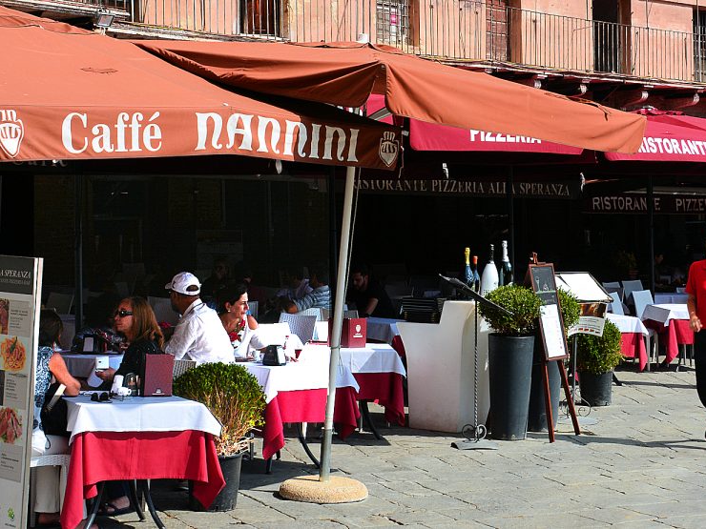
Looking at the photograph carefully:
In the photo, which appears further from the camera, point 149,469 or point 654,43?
point 654,43

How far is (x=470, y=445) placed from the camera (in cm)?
873

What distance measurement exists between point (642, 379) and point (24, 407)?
850cm

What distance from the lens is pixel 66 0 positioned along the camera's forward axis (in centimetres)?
1582

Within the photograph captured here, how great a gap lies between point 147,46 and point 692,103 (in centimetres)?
1972

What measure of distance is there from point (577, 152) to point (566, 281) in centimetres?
115

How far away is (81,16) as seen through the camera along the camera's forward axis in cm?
1595

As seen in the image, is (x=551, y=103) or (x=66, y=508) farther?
(x=551, y=103)

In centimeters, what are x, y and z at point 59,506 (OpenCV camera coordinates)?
(-157, 129, 627)

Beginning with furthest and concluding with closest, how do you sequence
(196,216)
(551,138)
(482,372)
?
(196,216)
(482,372)
(551,138)

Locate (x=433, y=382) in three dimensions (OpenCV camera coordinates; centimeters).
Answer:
(65, 95, 937)

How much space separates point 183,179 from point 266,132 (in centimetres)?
1353

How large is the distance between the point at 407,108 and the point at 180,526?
260 cm

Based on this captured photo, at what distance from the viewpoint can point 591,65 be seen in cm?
2400

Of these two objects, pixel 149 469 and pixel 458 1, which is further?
pixel 458 1

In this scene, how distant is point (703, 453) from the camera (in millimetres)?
8689

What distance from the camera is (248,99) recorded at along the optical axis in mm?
6372

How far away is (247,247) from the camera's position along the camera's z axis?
2005 cm

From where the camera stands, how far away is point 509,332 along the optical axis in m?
8.97

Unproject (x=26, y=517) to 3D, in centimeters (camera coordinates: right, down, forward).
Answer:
(-158, 122, 567)

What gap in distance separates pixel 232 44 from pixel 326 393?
7.94 ft

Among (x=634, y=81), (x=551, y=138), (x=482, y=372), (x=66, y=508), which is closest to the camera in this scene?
(x=66, y=508)

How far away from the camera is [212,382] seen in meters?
6.64
